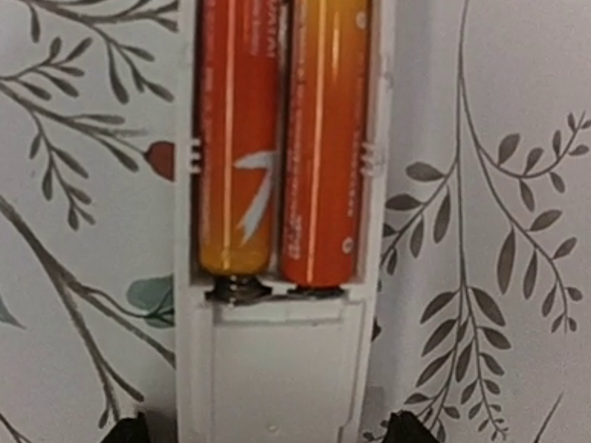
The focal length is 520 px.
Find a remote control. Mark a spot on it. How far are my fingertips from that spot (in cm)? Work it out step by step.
Where the fingertips would meet: at (265, 441), depth ≈ 9.3 cm
Remote control: at (280, 420), depth ≈ 7.8 cm
Forward = object depth − fingertip depth = 7.8 − 9.3 = -1.5 cm
Right of the fingertips ≈ 0.2 cm
Down from the fingertips ≈ -1.3 cm
Total distance = √(forward² + right² + down²) = √((-1.5)² + 0.2² + (-1.3)²) = 2.0 cm
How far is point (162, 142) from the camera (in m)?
0.087
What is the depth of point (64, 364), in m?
0.091
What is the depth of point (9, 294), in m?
0.088
